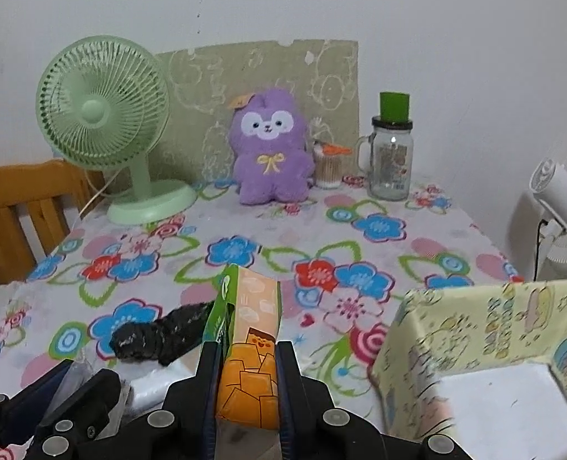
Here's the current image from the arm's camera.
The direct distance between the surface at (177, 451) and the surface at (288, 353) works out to 0.051 metres.
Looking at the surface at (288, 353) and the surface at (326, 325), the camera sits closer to the surface at (288, 353).
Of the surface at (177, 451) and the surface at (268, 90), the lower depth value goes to the surface at (177, 451).
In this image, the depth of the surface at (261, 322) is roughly 0.117 metres.
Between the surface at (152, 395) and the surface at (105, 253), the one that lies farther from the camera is the surface at (105, 253).
